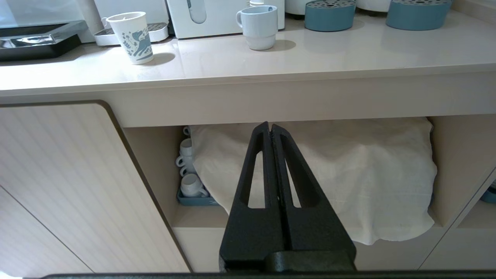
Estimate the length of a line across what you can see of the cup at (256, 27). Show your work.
Actual size ≈ 7.1 cm
Edge pixels: (242, 29), (277, 26)
Size in pixels = √((277 - 242)² + (29 - 26)²) = 35 px
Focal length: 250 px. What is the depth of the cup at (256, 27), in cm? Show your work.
Distance = focal length · actual size / size in pixels = 250 · 7.1 / 35 = 50.7 cm
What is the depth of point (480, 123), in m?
0.573
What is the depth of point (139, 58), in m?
0.523
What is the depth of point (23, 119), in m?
0.524
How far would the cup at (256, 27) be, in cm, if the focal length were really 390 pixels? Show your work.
Distance = focal length · actual size / size in pixels = 390 · 7.1 / 35 = 79.1 cm
